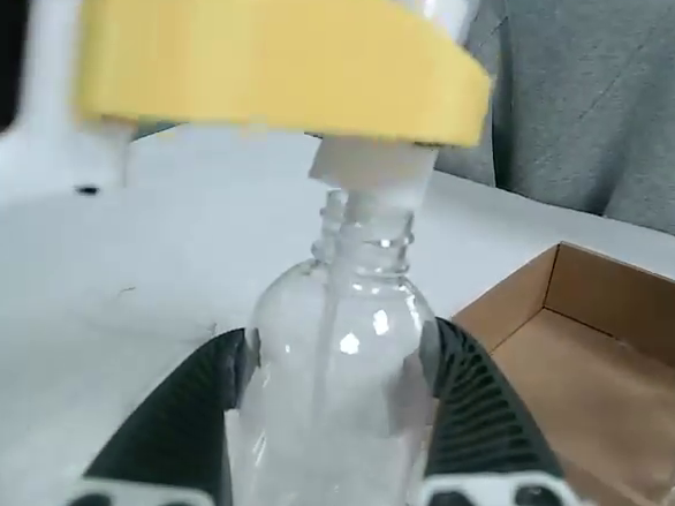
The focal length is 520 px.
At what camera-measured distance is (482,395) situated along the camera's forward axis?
98 millimetres

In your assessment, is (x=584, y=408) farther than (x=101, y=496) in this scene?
Yes

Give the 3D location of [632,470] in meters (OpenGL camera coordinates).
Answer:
(0.149, -0.110, -0.265)

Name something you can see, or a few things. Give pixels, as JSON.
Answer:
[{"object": "clear bottle", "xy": [331, 423]}]

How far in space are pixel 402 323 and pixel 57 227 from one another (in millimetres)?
477

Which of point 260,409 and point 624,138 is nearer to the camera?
point 260,409

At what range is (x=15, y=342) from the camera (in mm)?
348

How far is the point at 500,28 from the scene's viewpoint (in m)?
0.495

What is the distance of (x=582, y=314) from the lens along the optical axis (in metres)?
0.342

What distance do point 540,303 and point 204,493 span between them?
325 millimetres

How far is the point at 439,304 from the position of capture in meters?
0.380

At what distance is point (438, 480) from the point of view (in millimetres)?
78

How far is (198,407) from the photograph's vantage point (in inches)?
3.70

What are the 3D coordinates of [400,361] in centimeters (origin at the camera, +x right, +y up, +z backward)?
(1.3, -2.2, -10.8)

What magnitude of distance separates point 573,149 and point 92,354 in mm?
437

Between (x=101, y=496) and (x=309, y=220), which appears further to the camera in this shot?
(x=309, y=220)

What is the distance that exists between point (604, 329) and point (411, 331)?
27.5cm

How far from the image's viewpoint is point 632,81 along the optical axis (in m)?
0.436
